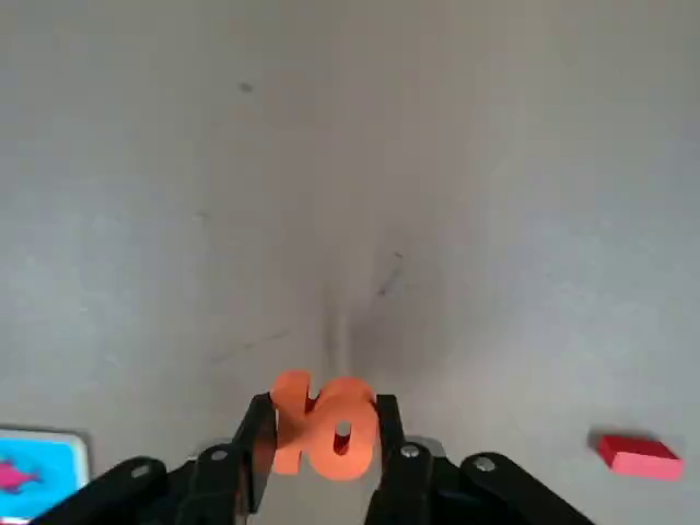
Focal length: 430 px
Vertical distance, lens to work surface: 18.2 cm.
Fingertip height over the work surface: 4.3 cm.
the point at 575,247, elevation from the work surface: 0.0 cm.
